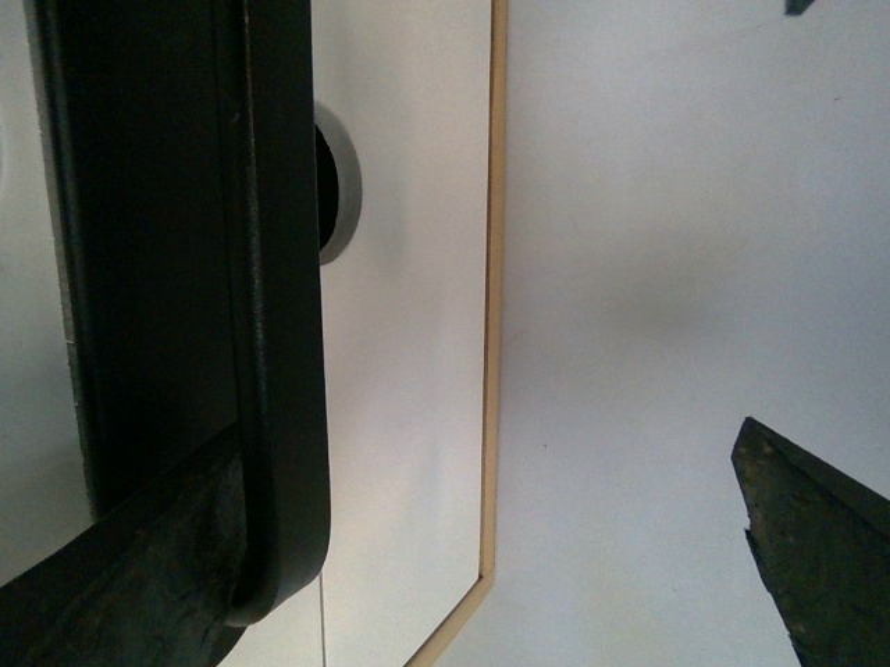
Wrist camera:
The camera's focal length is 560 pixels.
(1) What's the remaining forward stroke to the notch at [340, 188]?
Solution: Roughly 6.6 centimetres ahead of the tips.
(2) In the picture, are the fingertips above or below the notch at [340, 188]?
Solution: In the picture, the fingertips are below the notch at [340, 188].
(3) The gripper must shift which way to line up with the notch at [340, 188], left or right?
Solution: That's left.
